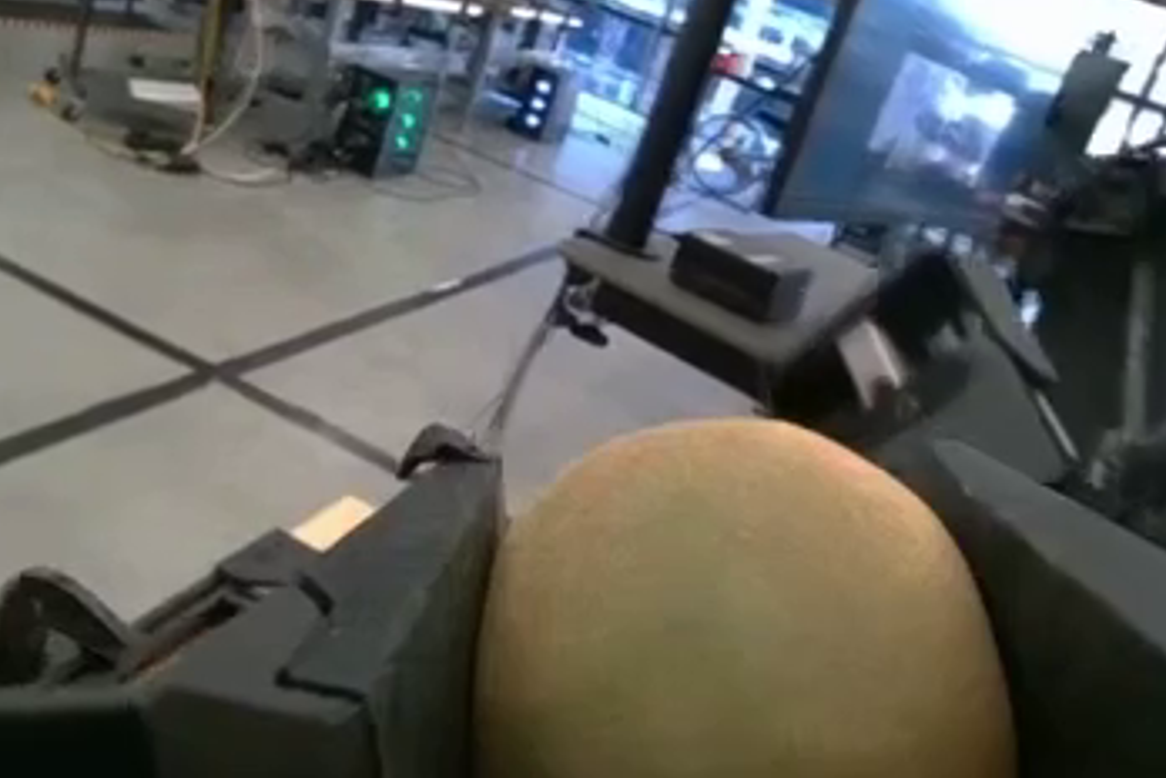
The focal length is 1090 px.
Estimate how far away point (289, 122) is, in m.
4.819
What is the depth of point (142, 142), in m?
4.240
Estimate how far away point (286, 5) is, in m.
4.842
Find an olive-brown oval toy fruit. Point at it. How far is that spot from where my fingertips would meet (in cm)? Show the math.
Where the fingertips would meet: at (718, 481), depth ≈ 11.0 cm
Olive-brown oval toy fruit: at (748, 712), depth ≈ 8.0 cm
Ahead = object depth - fingertip depth = 8.0 - 11.0 = -3.0 cm
Right of the fingertips ≈ 0.0 cm
Down from the fingertips ≈ 1.2 cm
Distance = √(ahead² + right² + down²) = √((-3.0)² + 0.0² + 1.2²) = 3.2 cm
